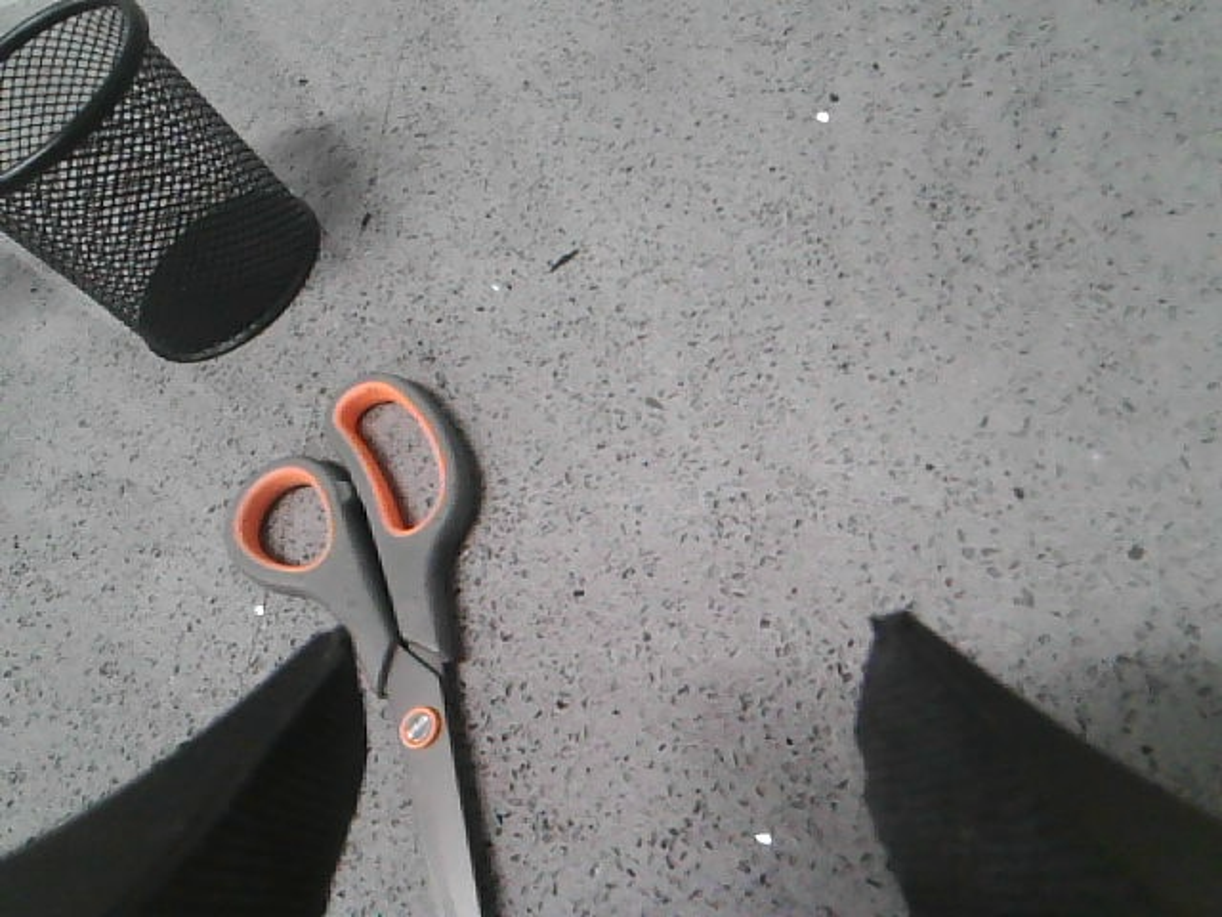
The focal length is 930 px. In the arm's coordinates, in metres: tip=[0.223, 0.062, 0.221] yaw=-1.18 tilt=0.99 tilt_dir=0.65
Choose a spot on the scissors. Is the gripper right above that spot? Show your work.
Scissors: at (379, 574)
Going straight down, the gripper lands at: (821, 842)
Gap right in the image ≈ -0.116 m
Gap up in the image ≈ 0.083 m
Image right, in the arm's axes = (cos(yaw), sin(yaw)) = (cos(-1.18), sin(-1.18)) = (0.381, -0.925)
Image up, in the arm's axes = (-sin(yaw), cos(yaw)) = (0.925, 0.381)
Move = gap right × image right + gap up × image up = -0.116 × (0.381, -0.925) + 0.083 × (0.925, 0.381) = (0.033, 0.139) m
Goal = tip + move = (0.223, 0.062) + (0.033, 0.139) = (0.256, 0.201) m
Length of the move = √(0.033² + 0.139²) = 0.143 m
Lined up (within 0.02 m)? 0.143 ≥ 0.02, so no
